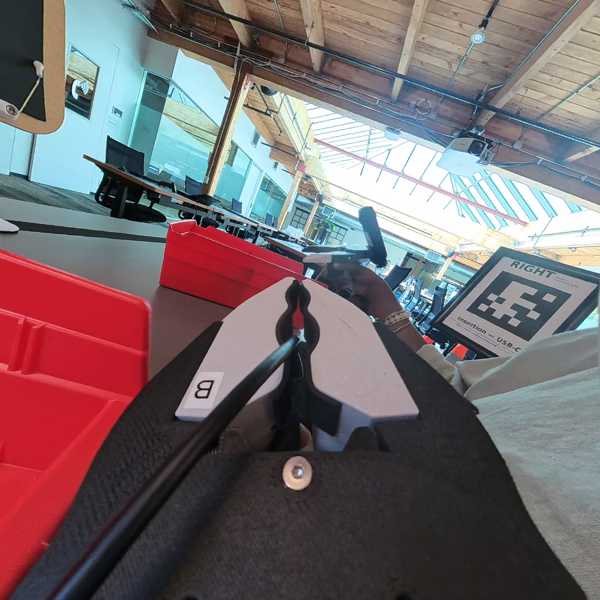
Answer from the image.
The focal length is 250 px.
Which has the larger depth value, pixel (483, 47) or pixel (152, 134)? pixel (152, 134)
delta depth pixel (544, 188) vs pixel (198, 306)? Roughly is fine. 3.2 m
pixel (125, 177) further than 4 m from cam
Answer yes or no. no
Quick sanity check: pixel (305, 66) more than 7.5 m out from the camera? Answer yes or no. no
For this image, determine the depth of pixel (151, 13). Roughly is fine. 4.2 m
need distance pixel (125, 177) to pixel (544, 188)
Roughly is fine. 5.2 m
